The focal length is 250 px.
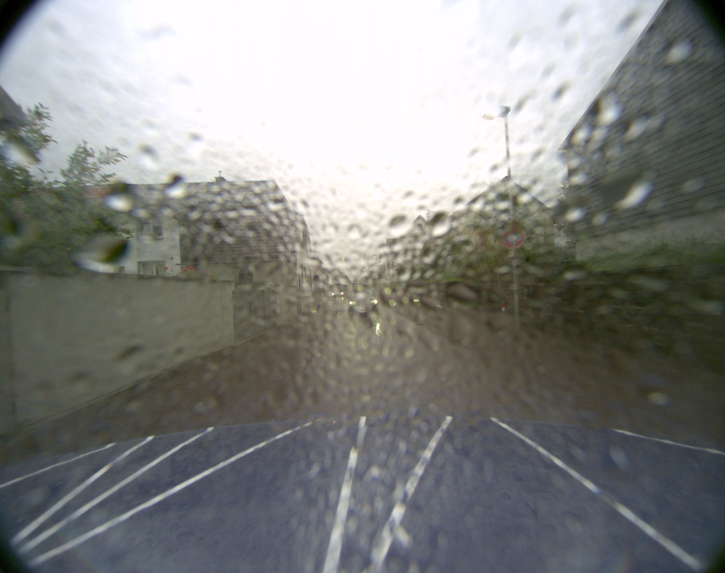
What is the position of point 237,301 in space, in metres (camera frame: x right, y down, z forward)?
(-3.85, 0.36, 7.77)

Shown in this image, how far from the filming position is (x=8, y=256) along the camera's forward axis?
3378 mm

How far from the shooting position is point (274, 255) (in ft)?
45.5

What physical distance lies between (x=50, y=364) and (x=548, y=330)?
8.96 m

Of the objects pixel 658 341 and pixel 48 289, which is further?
pixel 658 341

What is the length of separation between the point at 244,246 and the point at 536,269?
15348 mm

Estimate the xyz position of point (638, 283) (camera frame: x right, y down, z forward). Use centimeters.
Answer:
(459, -9, 426)

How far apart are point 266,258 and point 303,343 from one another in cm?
738

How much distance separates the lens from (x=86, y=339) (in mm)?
3473

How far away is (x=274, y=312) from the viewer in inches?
425

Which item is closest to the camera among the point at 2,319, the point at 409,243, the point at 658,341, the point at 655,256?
the point at 2,319

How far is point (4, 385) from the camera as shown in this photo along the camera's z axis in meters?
2.67

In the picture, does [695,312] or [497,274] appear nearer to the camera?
[695,312]

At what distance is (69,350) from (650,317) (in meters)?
8.39

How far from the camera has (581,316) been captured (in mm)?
5351

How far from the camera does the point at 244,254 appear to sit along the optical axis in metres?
13.9

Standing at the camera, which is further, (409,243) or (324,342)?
(409,243)

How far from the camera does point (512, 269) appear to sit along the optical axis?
41.5ft

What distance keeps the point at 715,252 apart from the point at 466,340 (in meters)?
4.41

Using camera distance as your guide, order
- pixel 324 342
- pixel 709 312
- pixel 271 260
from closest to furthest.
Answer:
pixel 709 312
pixel 324 342
pixel 271 260

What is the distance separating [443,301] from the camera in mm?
14220

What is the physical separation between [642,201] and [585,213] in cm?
150

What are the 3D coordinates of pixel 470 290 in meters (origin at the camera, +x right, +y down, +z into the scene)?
(5.50, 0.05, 13.14)
